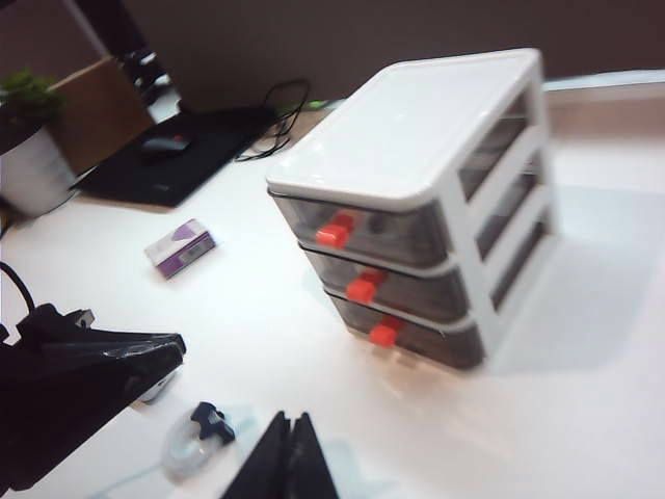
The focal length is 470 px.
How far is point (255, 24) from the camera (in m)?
0.76
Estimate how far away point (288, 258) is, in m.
0.53
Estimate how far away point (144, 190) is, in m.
0.78
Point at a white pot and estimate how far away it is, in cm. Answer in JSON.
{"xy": [35, 174], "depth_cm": 91.4}
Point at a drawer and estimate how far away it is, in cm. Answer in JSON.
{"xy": [432, 298], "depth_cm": 29.5}
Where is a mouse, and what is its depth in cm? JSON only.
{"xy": [158, 148], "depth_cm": 86.4}
